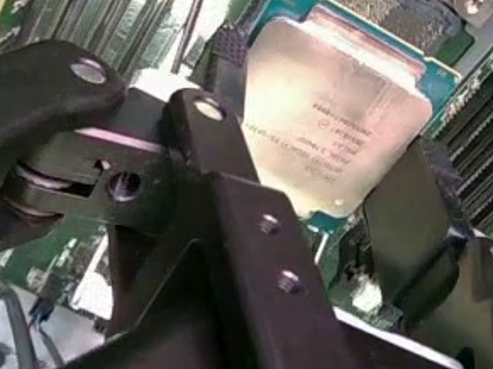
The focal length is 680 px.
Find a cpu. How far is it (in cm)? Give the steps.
Position in the image: (331, 121)
Edge pixels: (246, 60), (398, 158)
Span in the image = √((398 − 246)² + (158 − 60)²) = 181 px
Physical span ≈ 4.2 cm
Depth = focal length × physical span / span in the image = 680 × 4.2 / 181 = 15.8 cm
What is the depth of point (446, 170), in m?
0.145
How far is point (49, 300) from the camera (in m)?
0.241
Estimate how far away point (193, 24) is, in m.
0.188
